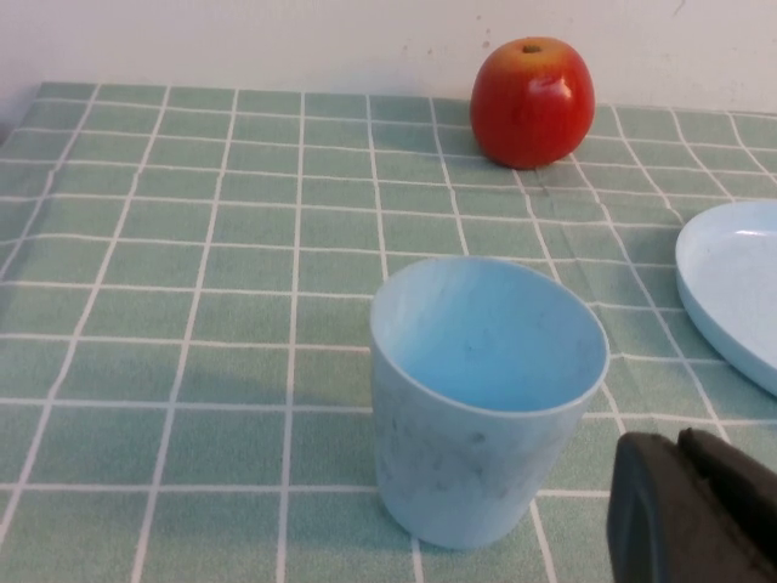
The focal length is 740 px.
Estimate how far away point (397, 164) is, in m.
0.481
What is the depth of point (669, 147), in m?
0.540
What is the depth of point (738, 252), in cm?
43.0
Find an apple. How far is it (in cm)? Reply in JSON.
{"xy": [533, 100], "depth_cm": 45.6}
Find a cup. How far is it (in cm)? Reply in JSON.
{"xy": [485, 394], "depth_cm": 28.5}
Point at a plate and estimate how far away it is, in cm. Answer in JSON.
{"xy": [739, 293], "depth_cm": 40.0}
